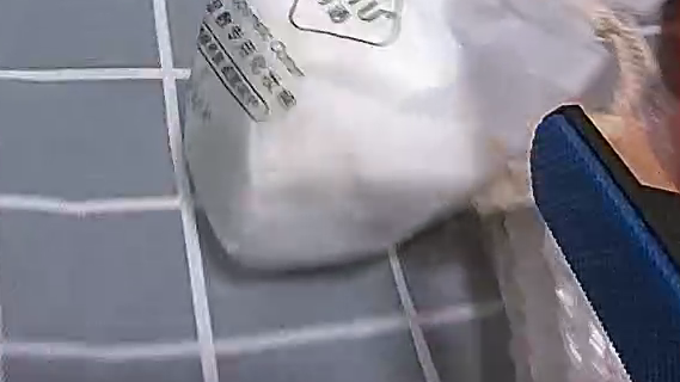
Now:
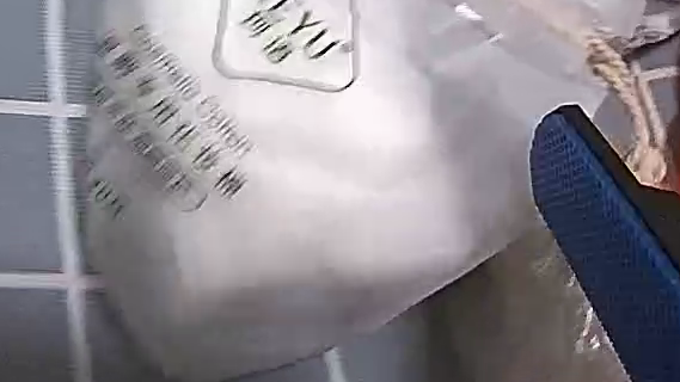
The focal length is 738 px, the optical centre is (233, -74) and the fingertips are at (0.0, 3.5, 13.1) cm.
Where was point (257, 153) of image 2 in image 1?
[323, 87]
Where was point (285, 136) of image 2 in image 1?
[338, 77]
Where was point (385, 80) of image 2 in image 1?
[422, 40]
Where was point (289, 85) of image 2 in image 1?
[345, 39]
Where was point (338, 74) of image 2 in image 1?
[384, 33]
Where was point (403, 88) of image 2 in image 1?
[430, 39]
